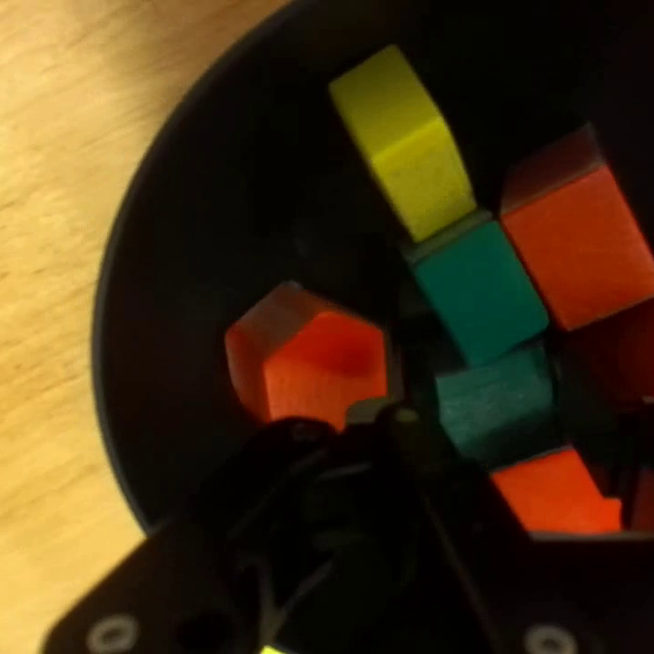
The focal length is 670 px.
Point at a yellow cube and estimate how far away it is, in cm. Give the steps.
Location: (391, 116)
Endpoints: (368, 165), (444, 121)
Size in pixels = √((444 - 368)² + (165 - 121)²) = 88 px
True size ≈ 1.8 cm
Distance from the camera = focal length × true size / size in pixels = 670 × 1.8 / 88 = 13.7 cm
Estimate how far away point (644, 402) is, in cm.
13.6
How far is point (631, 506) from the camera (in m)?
0.13
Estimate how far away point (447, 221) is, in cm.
15.6
